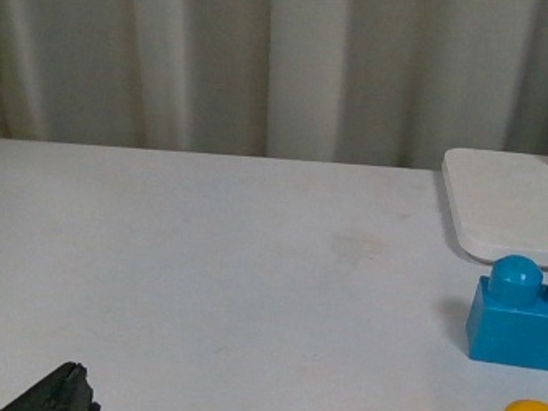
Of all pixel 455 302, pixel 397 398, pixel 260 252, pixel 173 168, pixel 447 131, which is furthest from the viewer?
pixel 447 131

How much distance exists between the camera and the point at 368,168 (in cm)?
60.3

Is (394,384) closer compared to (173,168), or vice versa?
(394,384)

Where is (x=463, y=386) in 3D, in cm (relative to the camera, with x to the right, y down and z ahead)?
(10.6, 10.1, 35.0)

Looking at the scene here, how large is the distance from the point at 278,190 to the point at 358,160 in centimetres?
16.9

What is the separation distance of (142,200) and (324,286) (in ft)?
0.600

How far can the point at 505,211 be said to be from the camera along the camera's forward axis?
499mm

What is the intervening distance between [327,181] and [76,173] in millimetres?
221

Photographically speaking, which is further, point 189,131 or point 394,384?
point 189,131

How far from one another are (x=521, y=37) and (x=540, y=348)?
34.4cm

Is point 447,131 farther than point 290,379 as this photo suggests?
Yes

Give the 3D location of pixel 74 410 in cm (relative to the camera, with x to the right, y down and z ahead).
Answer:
(-2.9, 2.9, 9.0)

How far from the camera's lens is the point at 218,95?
0.677 meters

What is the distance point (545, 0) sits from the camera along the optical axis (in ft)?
1.962

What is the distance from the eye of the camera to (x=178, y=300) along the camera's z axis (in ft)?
1.361

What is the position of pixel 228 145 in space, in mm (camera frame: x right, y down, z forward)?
(-50, -64, 714)

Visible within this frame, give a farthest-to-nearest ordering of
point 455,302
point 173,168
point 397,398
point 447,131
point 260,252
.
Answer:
point 447,131 → point 173,168 → point 260,252 → point 455,302 → point 397,398

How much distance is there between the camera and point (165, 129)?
2.213 ft

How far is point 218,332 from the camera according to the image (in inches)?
15.25

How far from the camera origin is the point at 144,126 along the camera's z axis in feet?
2.357

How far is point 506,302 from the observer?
1.144 ft

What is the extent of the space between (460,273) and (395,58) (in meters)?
0.283

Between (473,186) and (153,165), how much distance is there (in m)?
0.281
